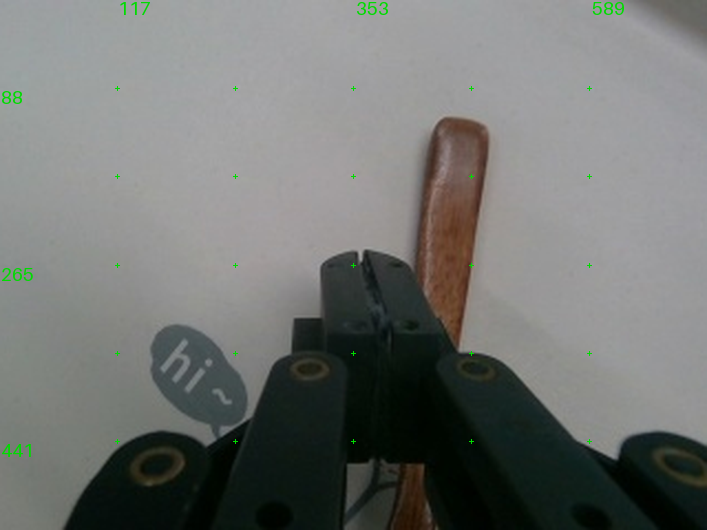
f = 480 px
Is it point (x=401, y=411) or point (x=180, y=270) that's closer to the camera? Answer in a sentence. Between point (x=401, y=411) and point (x=180, y=270), the one closer to the camera is point (x=401, y=411).
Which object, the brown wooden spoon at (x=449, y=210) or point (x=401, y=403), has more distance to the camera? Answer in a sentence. Measured from the camera, the farther of the brown wooden spoon at (x=449, y=210) and point (x=401, y=403) is the brown wooden spoon at (x=449, y=210).
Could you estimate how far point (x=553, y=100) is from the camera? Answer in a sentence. The image puts point (x=553, y=100) at a depth of 150 millimeters.
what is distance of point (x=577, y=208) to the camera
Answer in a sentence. Relative to the camera, point (x=577, y=208) sits at a depth of 139 millimeters.
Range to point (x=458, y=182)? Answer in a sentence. The depth of point (x=458, y=182) is 139 millimeters.
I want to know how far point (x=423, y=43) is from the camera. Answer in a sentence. The depth of point (x=423, y=43) is 158 millimeters.
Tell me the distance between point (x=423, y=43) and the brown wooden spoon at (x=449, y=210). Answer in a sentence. The direct distance between point (x=423, y=43) and the brown wooden spoon at (x=449, y=210) works out to 61 millimeters.
